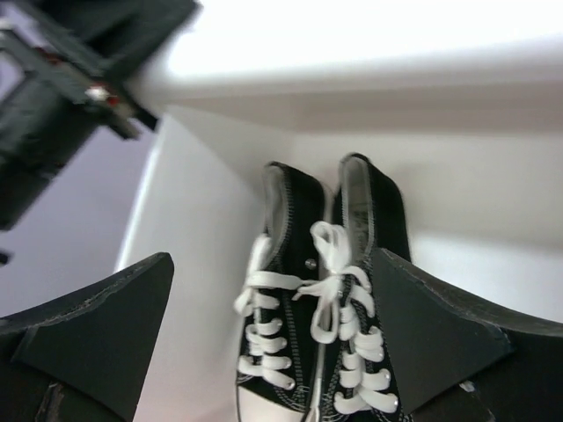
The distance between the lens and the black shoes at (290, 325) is 28.2 cm.
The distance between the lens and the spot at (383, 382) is 23.0 cm.
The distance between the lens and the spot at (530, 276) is 26.1 cm.
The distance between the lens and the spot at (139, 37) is 21.6 cm.
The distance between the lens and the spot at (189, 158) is 27.1 cm.
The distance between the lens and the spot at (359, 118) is 36.8 cm.
